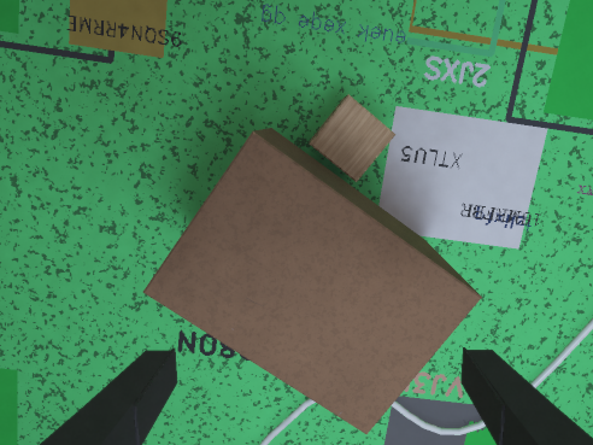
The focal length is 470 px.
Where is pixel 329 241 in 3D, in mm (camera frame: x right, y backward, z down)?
(13, -185, 8)

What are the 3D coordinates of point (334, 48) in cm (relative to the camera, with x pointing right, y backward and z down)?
(2.1, -26.2, -9.7)

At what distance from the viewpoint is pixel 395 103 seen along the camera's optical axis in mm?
267

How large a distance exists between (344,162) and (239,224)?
0.082m

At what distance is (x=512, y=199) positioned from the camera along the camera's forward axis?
27.7 cm

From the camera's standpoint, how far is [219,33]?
262mm

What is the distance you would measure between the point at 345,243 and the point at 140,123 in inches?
6.08

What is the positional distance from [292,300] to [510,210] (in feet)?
0.536

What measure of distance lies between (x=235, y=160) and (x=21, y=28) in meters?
0.174

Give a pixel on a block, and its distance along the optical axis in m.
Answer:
(351, 138), 0.241 m

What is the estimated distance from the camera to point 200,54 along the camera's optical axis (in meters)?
0.265

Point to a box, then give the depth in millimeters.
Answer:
(312,281), 188 millimeters

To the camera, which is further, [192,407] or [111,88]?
[192,407]

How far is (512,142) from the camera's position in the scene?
0.270 meters

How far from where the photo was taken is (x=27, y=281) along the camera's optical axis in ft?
0.968

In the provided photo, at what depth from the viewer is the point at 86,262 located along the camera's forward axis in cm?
29.2

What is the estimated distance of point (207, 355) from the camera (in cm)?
30.3
